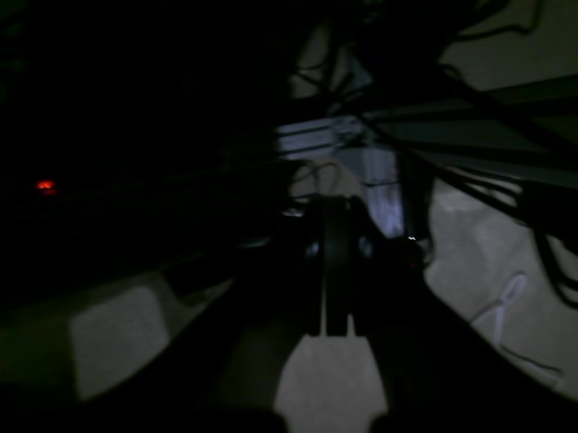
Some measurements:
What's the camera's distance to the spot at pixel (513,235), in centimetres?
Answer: ~67.0 cm
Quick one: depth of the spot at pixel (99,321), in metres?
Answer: ~0.614 m
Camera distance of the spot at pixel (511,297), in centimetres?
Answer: ~70.9 cm
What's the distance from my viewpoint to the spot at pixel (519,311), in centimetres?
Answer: ~71.7 cm
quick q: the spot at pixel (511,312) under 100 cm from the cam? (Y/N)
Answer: Y
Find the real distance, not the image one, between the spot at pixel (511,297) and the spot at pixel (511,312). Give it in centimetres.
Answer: ~3.9 cm
